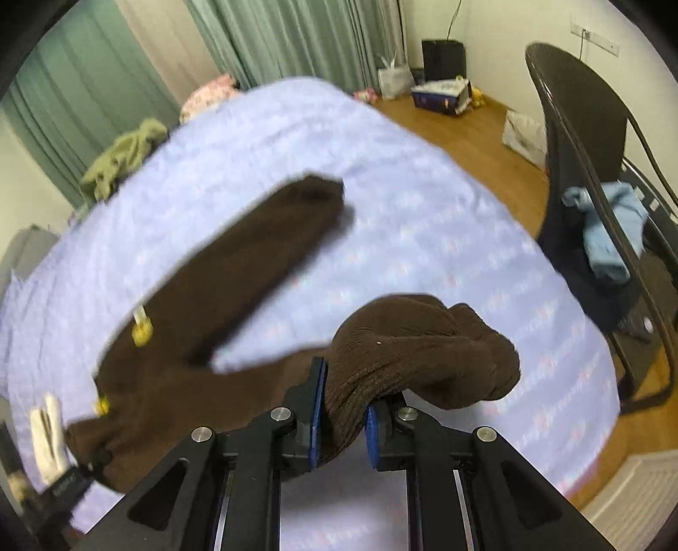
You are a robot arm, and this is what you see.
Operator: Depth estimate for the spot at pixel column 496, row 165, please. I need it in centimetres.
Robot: 112.7cm
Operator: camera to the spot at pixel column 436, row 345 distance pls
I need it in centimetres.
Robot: 9.9cm
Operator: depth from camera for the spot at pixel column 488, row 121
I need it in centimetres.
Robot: 137.8cm
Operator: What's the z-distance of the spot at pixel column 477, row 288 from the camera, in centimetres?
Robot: 28.8cm
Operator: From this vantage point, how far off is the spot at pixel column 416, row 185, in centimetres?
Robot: 40.3cm
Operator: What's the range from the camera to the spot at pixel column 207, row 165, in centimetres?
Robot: 59.9cm
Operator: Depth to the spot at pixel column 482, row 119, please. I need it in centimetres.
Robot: 140.7cm
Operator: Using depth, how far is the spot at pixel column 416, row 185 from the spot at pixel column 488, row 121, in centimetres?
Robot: 161.3cm
